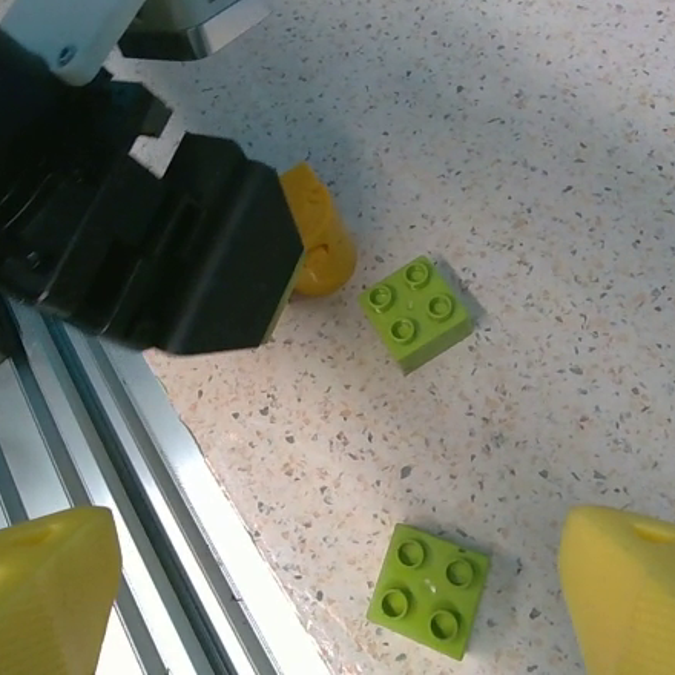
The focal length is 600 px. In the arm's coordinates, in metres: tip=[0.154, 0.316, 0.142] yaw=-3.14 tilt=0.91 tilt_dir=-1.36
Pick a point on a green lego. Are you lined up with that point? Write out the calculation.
Green lego: pixel (430, 582)
Where the gripper would land if lowered vertically: (429, 558)
Offset right in the image ≈ 0.000 m
Offset up in the image ≈ -0.007 m
Image right, in the arm's axes = (cos(yaw), sin(yaw)) = (cos(-3.14), sin(-3.14)) = (-1.000, -0.002)
Image up, in the arm's axes = (-sin(yaw), cos(yaw)) = (0.002, -1.000)
Move = offset right × image right + offset up × image up = 0.000 × (-1.000, -0.002) + (-0.007) × (0.002, -1.000) = (0.000, 0.007) m
New position = tip + move = (0.154, 0.316) + (0.000, 0.007) = (0.154, 0.323) m
Distance to move = √(0.000² + 0.007²) = 0.007 m
Lined up (within 0.02 m)? 0.007 < 0.02, so yes
